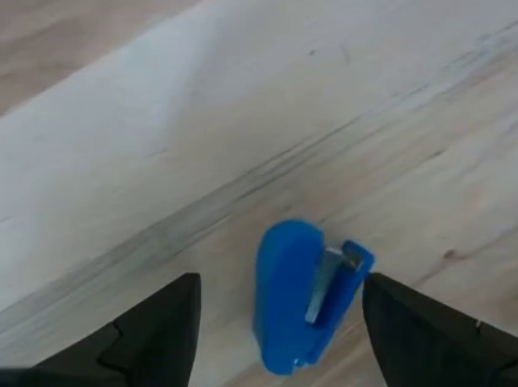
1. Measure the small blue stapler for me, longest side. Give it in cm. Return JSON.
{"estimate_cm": 4.0}
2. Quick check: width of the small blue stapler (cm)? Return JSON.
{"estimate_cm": 2.6}
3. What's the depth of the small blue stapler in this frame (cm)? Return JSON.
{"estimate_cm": 10.6}
